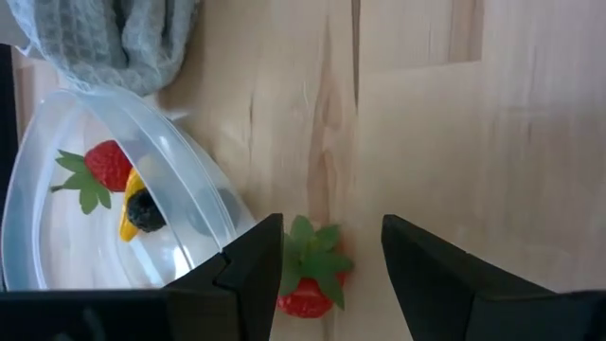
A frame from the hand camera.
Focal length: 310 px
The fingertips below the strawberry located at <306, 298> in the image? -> No
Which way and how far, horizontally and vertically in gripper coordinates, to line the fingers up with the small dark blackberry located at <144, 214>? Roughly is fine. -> Left: 0.10 m and down: 0.03 m
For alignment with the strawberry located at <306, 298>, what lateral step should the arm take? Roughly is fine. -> Left: 0.01 m
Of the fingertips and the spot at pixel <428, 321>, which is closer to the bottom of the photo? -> The spot at pixel <428, 321>
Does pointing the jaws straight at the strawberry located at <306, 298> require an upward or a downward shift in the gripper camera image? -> Down
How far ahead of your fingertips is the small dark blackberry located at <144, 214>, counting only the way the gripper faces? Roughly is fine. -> 0.06 m
